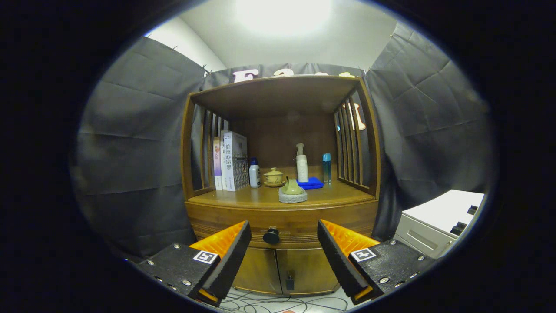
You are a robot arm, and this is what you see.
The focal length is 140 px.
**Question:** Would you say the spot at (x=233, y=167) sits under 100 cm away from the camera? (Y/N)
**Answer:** Y.

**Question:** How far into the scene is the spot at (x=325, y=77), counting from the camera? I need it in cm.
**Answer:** Around 31.5 cm.

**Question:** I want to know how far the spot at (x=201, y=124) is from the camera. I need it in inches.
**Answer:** The camera is 18.0 in from the spot at (x=201, y=124).

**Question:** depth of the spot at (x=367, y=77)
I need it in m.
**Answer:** Its depth is about 0.998 m.

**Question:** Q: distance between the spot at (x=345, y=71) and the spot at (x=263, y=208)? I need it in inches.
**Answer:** 62.8 in or so.

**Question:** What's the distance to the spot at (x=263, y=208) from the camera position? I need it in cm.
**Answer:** Depth: 31.9 cm.

